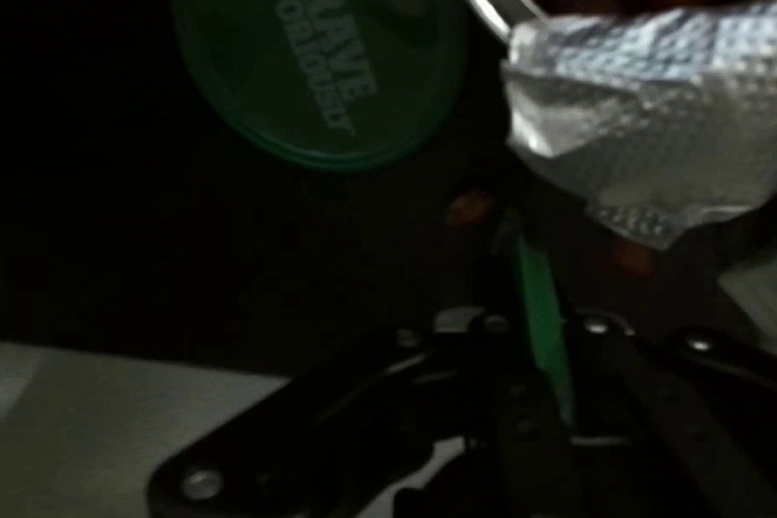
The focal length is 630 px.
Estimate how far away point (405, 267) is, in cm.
23.3
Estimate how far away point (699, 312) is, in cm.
22.3
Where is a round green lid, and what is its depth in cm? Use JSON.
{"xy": [318, 8], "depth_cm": 17.9}
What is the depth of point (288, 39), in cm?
18.5
